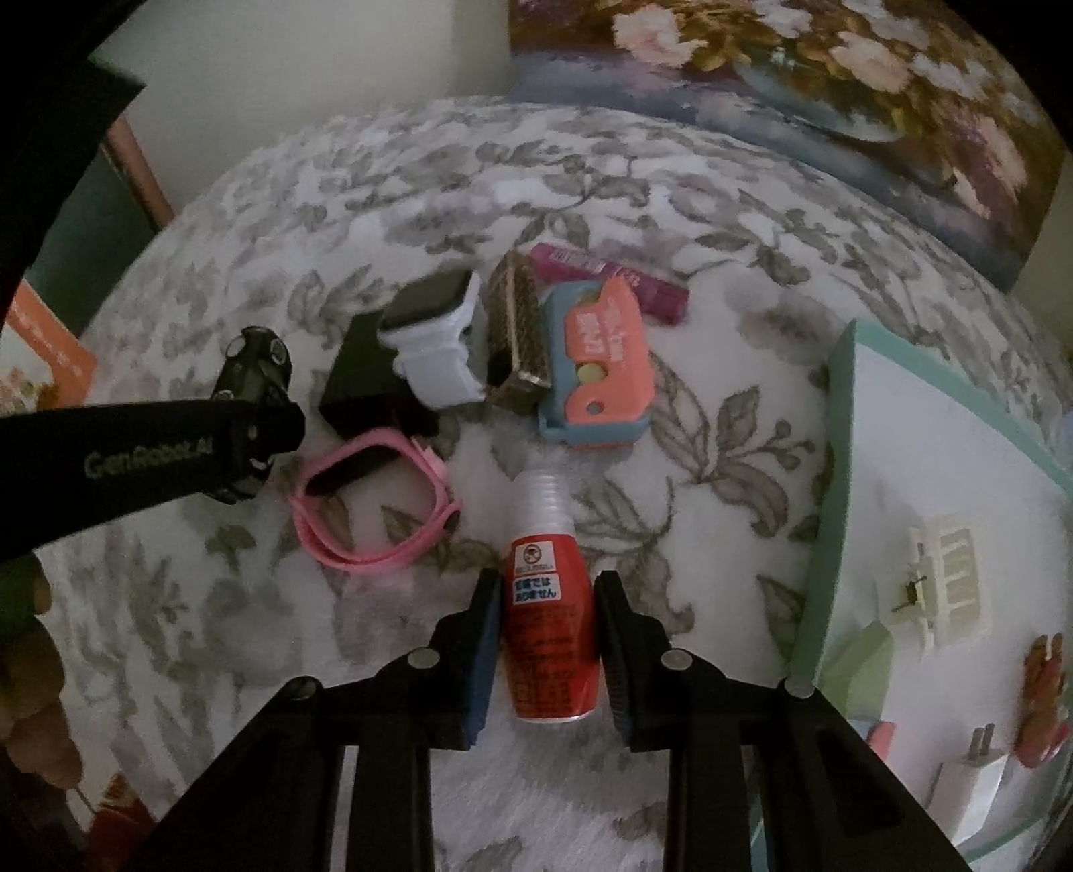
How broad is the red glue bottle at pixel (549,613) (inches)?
1.0 inches
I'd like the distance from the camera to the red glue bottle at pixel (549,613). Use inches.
4.2 inches
